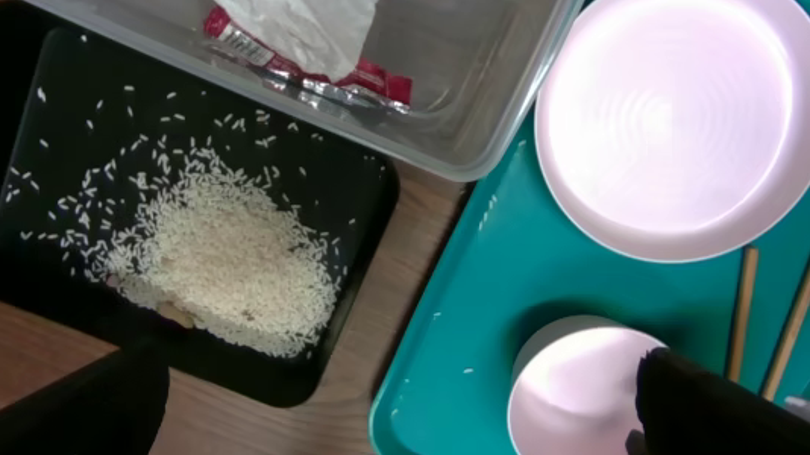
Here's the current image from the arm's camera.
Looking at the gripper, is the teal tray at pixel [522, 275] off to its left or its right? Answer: right
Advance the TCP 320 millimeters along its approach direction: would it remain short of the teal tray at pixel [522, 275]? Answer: nope
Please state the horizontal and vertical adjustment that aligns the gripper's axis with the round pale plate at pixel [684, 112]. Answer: 185 millimeters right / 23 millimeters down
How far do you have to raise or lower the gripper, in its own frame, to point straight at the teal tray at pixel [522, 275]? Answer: 133 millimeters down
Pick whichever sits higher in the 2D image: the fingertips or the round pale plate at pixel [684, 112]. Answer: the round pale plate at pixel [684, 112]
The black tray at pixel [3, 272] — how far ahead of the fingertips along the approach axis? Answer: about 213 millimeters
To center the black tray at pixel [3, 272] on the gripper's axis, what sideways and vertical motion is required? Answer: 283 millimeters left / 129 millimeters down
